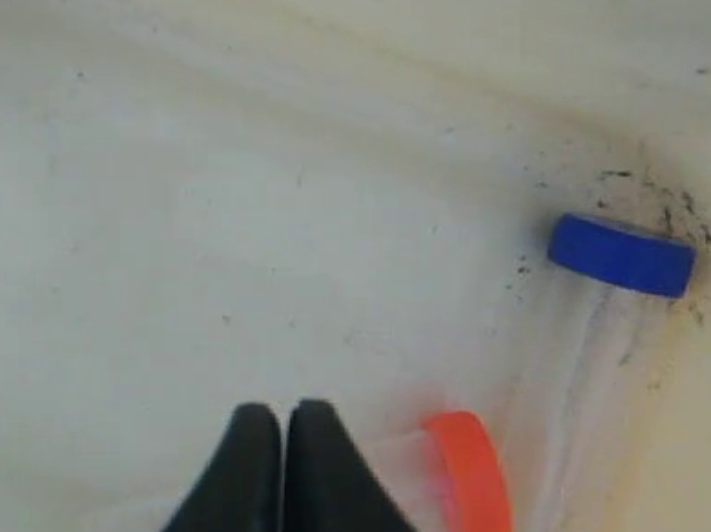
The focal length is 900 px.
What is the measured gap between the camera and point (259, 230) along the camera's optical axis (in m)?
0.236

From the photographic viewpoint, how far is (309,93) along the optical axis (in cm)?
23.4

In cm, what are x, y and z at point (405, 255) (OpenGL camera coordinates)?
(1.3, 0.3, -24.5)

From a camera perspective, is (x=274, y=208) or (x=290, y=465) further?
(x=274, y=208)

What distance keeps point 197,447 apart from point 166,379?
2.0 cm

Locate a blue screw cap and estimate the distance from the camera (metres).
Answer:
[620,255], 0.242 metres

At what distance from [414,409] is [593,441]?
5.2cm

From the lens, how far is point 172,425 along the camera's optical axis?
23.6cm

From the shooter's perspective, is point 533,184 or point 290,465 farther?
point 533,184

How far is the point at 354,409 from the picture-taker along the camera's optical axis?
0.807 feet

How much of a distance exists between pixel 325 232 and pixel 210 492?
15.1 centimetres

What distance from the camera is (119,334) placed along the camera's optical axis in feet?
0.758

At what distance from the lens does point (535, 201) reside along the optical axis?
250mm

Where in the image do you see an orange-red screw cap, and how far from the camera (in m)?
(460, 481), 0.248 m

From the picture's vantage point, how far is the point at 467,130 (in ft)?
0.799

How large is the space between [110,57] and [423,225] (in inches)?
3.67

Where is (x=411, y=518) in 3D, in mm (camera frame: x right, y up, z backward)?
(15, -69, -253)

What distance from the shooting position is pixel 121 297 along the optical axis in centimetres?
23.0
